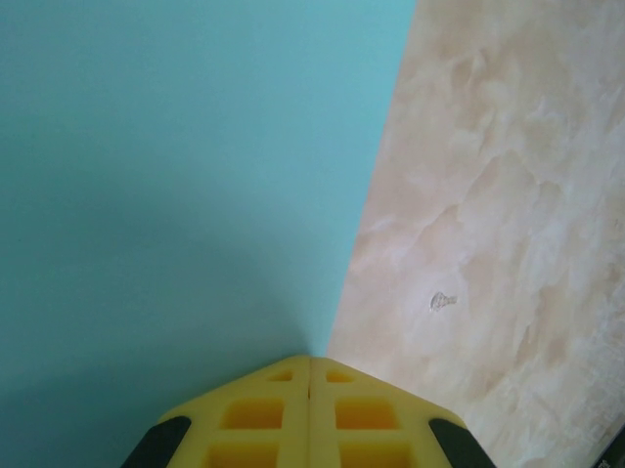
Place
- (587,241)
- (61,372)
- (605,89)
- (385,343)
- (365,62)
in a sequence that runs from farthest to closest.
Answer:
1. (587,241)
2. (605,89)
3. (385,343)
4. (365,62)
5. (61,372)

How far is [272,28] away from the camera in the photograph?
2.74 inches

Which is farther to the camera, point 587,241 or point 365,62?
point 587,241

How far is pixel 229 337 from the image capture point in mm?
79

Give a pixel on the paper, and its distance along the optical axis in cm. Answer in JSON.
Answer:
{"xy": [167, 194], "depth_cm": 6.5}

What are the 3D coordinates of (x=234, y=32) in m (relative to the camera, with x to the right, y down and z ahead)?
(-0.013, -0.035, 0.066)

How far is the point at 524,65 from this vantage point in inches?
4.77

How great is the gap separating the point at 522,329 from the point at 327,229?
0.408 feet

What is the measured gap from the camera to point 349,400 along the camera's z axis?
71mm

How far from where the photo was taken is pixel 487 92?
0.113m

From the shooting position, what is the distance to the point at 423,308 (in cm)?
11.7

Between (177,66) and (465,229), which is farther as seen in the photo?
(465,229)

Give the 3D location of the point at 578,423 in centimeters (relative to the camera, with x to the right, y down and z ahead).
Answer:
(17.6, 12.5, 25.3)

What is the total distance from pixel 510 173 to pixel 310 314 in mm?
87

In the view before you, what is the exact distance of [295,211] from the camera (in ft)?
0.268

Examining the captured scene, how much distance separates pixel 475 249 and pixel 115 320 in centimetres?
10.9

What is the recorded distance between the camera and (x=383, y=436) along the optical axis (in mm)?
59

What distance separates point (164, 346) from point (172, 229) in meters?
0.022
